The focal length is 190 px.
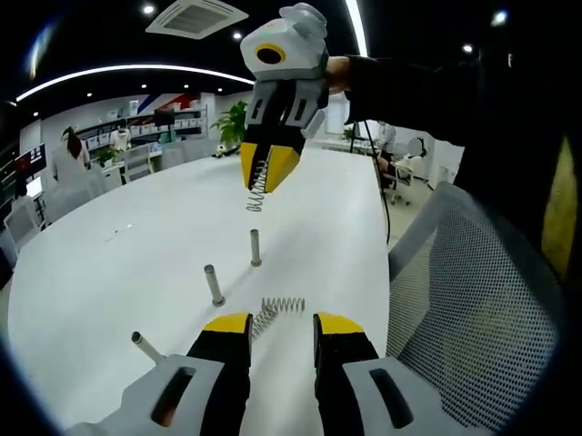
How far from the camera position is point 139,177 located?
2.248 metres

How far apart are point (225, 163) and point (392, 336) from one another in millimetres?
1115

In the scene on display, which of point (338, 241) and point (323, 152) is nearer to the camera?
point (338, 241)

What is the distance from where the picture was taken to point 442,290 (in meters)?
0.163

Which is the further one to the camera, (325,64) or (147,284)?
(147,284)

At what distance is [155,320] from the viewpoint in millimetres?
178

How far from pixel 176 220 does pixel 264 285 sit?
0.991 feet

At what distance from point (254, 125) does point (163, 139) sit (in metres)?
4.375

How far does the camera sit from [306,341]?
0.582 feet

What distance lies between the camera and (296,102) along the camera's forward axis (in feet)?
0.541

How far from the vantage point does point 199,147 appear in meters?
1.851

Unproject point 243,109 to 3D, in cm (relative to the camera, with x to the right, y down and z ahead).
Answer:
(-20.0, -52.5, 74.3)

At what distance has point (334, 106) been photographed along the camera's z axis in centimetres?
446.1

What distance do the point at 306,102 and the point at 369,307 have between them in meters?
0.250

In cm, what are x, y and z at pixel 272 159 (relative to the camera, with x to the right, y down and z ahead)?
(-1.4, -6.2, 17.4)

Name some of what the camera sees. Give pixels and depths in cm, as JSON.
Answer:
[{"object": "dark sleeve", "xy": [408, 91], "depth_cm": 17.5}]

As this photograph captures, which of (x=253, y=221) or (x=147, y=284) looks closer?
(x=147, y=284)

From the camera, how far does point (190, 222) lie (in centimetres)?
40.9
